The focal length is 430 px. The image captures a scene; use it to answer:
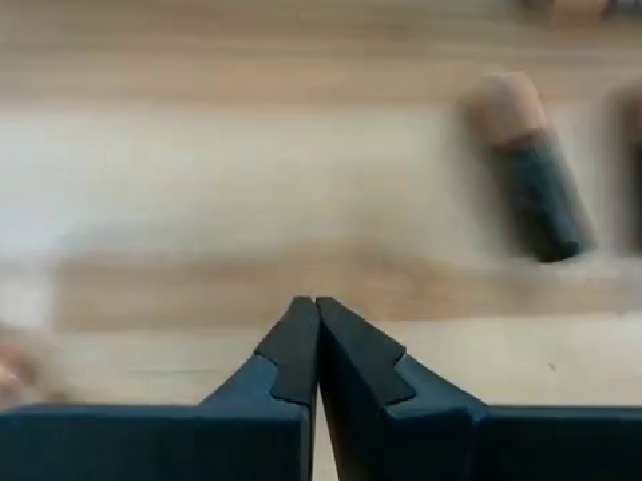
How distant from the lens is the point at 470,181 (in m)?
0.13

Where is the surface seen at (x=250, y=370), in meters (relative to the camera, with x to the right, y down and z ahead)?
(-0.011, 0.020, 0.066)

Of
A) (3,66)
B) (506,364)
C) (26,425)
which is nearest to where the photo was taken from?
(26,425)

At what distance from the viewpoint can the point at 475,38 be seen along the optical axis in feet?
0.41

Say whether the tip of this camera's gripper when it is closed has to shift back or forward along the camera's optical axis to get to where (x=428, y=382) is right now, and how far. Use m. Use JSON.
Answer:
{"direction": "back", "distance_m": 0.044}

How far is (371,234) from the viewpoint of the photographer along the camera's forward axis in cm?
12.3

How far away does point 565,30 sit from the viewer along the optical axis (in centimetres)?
13.1

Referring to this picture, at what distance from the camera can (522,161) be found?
13.0 cm

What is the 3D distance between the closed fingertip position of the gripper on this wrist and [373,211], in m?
0.03

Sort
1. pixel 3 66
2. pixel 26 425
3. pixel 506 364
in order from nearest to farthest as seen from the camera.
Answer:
pixel 26 425 → pixel 3 66 → pixel 506 364

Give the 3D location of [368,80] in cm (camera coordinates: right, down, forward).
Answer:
(1.3, -4.4, 12.1)

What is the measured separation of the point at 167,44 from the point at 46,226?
0.189ft

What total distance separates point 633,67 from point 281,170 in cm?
10.8

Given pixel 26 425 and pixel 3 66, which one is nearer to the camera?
pixel 26 425

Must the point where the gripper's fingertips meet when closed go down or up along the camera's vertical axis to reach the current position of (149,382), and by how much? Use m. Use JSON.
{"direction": "down", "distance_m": 0.019}

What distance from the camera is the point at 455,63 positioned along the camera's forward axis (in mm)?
126

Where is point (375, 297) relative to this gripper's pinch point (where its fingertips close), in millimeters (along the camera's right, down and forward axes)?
(15, -4, 14)

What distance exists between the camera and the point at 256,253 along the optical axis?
4.60 inches

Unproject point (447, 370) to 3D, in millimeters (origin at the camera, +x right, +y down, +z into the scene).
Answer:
(36, 38, 129)

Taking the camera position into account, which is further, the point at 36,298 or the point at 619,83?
the point at 619,83

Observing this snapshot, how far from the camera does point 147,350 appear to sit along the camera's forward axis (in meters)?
0.11

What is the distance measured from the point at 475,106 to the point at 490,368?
7.6cm

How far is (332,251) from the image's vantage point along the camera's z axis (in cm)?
12.1

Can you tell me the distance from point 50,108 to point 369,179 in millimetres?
87

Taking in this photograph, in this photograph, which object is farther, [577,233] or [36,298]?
[577,233]

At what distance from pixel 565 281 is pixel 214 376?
10.6 centimetres

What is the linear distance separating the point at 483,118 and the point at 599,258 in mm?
55
